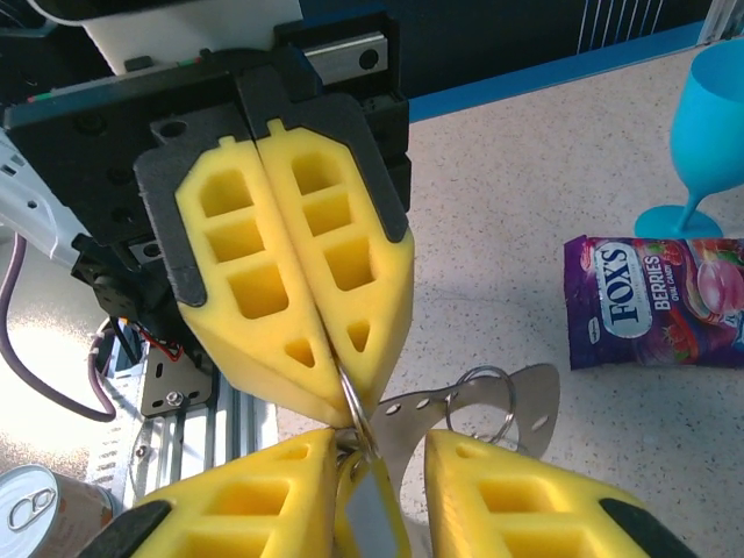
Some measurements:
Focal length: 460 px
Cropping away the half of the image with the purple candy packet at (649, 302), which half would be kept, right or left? Left
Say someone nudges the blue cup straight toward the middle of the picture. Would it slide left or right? Left
